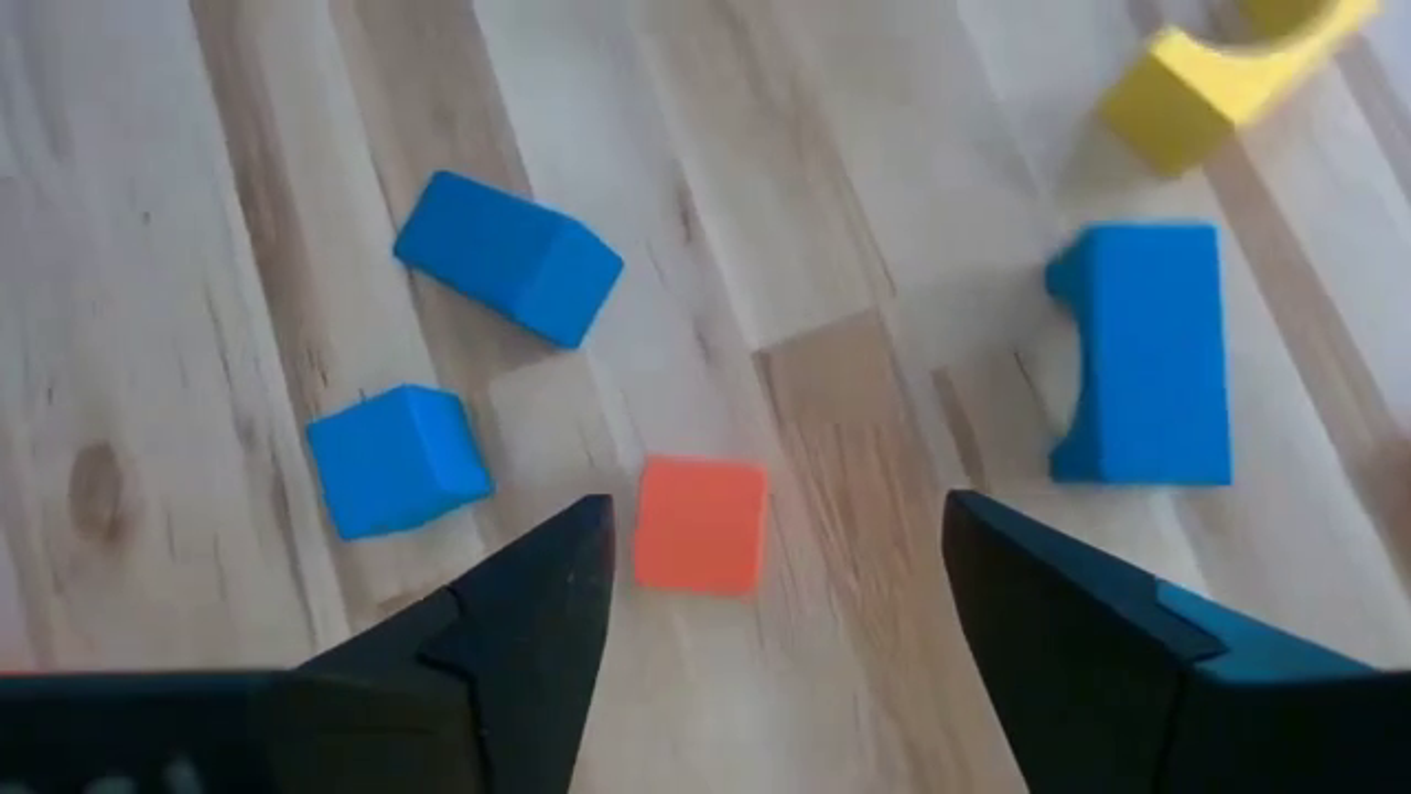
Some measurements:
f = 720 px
Q: With the camera turned upside down around its lens axis, which side of the blue block at (501, 250) would the yellow block at (1198, 89) be on, right or left?
A: left B: right
A: A: left
Q: Suppose someone at the camera is told the small blue cube at (400, 464) is leftward of the yellow block at (1198, 89). Were they told the truth?
A: no B: yes
A: B: yes
Q: Which of the small blue cube at (400, 464) or the orange cube at (702, 497) would a right-to-left scan of the image pass over second?
A: the orange cube B: the small blue cube
A: B: the small blue cube
